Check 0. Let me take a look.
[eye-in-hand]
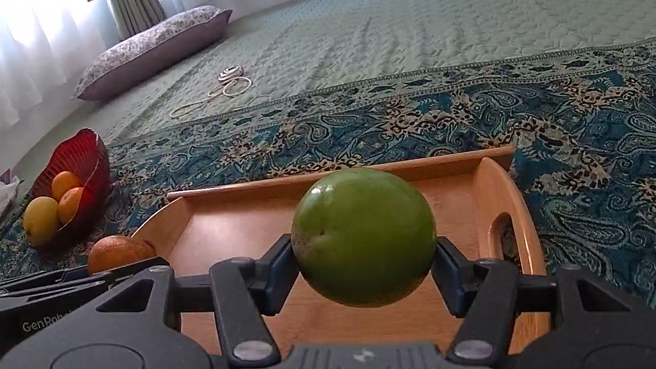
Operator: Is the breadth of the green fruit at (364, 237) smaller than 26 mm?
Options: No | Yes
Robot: No
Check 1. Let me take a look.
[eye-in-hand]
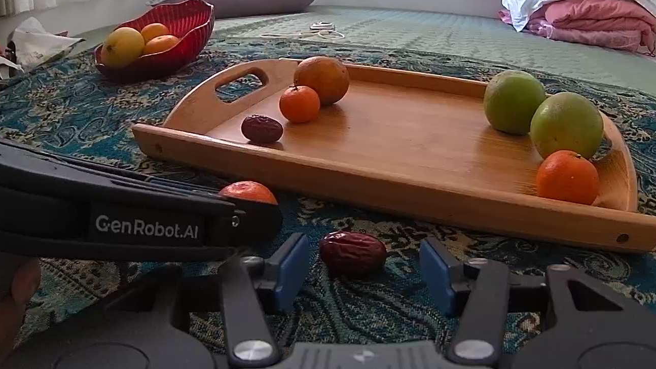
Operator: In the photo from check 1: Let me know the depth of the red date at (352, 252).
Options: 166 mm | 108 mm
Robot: 166 mm
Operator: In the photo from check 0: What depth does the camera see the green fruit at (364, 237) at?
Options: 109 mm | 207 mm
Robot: 109 mm
